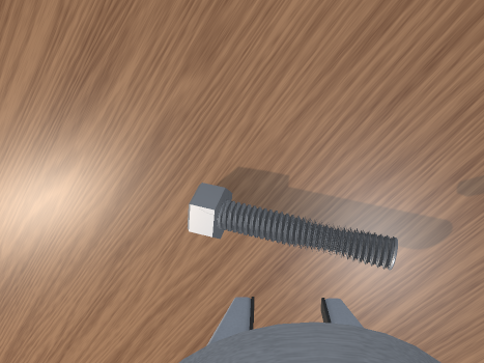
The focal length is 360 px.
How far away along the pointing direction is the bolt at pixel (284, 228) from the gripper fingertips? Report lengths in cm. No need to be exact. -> 4 cm
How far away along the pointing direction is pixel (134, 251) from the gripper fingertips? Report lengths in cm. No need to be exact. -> 8 cm
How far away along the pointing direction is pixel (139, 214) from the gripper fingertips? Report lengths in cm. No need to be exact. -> 8 cm
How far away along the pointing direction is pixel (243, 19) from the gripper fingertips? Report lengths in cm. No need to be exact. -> 7 cm
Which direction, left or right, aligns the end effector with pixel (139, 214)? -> Left
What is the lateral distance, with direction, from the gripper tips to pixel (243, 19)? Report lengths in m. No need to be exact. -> 0.02 m left
